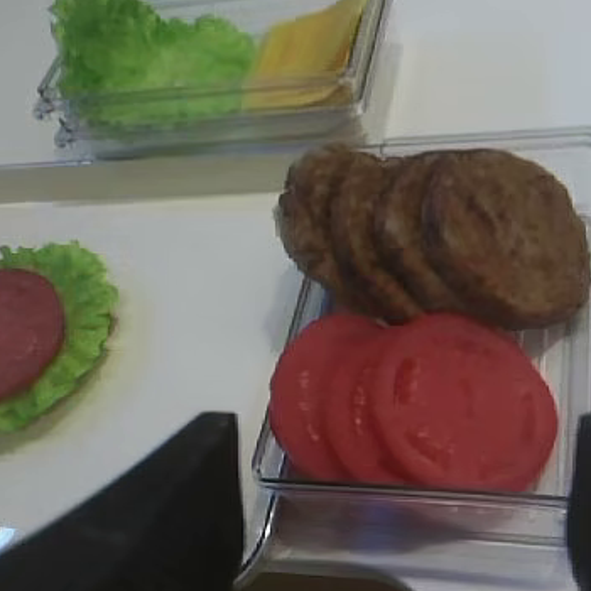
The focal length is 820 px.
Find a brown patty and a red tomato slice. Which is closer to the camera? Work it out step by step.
Brown patty: at (502, 228), depth ~ 37.0 cm
Red tomato slice: at (465, 412), depth ~ 33.5 cm
Depths: 33.5 < 37.0
Answer: red tomato slice
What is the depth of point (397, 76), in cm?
52.7
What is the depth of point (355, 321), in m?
0.365
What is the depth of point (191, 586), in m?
0.101
